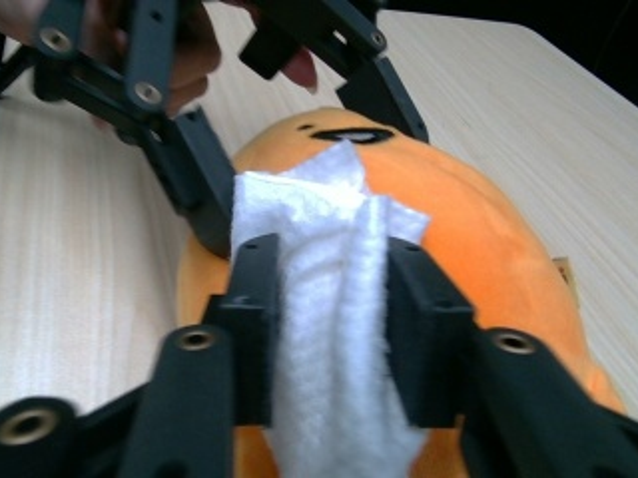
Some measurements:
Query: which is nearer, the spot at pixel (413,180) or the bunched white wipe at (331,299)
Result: bunched white wipe at (331,299)
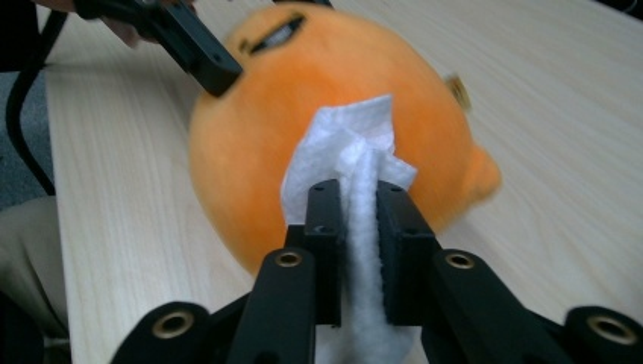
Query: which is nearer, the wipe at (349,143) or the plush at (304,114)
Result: wipe
